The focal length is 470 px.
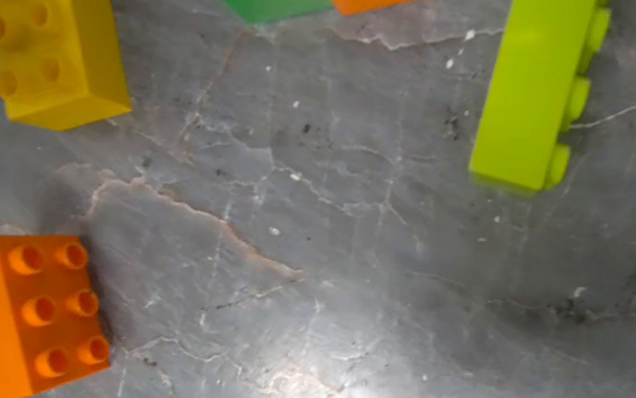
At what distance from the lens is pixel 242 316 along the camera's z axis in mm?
171

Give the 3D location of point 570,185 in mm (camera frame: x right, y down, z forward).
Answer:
(77, -4, 134)

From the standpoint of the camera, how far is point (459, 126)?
14.7cm

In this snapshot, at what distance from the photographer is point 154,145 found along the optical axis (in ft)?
0.61

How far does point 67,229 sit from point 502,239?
0.518 ft

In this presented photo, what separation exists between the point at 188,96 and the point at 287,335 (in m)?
0.08

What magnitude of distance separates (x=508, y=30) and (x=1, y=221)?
194 mm

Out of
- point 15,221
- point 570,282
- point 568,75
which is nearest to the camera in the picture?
point 568,75

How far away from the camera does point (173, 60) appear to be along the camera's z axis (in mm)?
184

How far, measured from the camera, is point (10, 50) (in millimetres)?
182

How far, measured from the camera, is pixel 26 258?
6.88 inches

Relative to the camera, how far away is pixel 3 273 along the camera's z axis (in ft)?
0.55

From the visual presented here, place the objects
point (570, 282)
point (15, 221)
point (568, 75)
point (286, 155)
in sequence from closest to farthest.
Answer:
point (568, 75)
point (570, 282)
point (286, 155)
point (15, 221)

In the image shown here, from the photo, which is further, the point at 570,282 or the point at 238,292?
the point at 238,292

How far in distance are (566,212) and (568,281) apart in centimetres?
2.0

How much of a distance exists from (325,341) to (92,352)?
0.08 m

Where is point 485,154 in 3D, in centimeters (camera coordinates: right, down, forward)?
(4.2, -1.0, 11.5)

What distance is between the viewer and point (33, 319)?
0.552ft

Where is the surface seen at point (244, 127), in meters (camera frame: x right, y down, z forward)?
(-0.022, -0.021, 0.174)

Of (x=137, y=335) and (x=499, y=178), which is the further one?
(x=137, y=335)

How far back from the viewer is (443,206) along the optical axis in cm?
14.8

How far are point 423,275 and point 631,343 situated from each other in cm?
6.8
